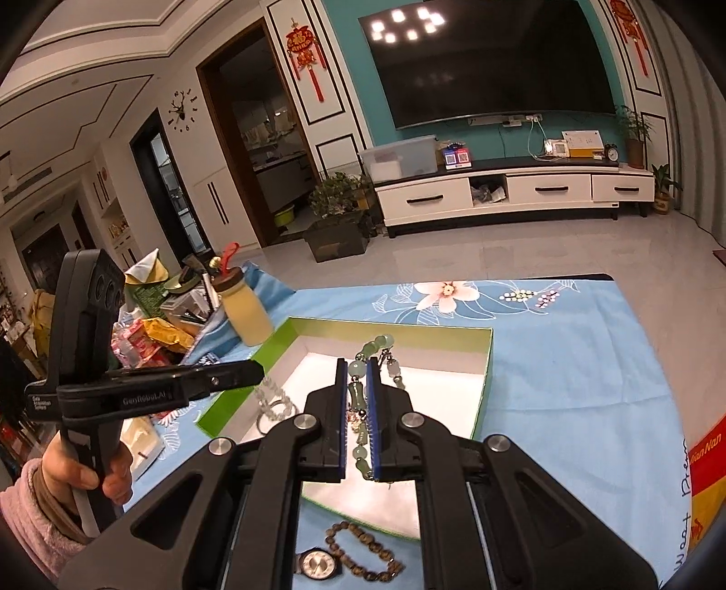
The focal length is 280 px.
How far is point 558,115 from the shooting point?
123.4cm

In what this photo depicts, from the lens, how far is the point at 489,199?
158.1 cm

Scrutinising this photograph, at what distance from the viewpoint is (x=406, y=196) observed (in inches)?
66.63

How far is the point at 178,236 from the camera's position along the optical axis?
10.849 ft

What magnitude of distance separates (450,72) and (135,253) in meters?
4.198

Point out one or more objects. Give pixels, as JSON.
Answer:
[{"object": "jade-green bead strand", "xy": [355, 395]}, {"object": "pale bead bracelet", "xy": [272, 400]}, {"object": "watch", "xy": [317, 562]}, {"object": "brown bead bracelet", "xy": [363, 547]}]

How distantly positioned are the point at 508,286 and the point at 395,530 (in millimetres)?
386

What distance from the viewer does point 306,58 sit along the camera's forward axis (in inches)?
59.76

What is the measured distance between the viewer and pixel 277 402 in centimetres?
35.0

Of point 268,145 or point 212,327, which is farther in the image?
point 268,145

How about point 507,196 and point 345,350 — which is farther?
point 507,196

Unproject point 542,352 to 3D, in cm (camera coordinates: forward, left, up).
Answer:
(28.7, -22.8, -7.1)

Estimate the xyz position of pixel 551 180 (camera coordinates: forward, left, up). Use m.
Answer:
(1.298, -1.171, 0.701)

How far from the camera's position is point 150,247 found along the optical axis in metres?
3.022

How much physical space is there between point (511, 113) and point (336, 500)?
6.773 feet

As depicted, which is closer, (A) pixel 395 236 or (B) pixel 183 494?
(B) pixel 183 494

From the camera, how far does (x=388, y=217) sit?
1.832m

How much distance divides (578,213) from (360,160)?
1621 millimetres
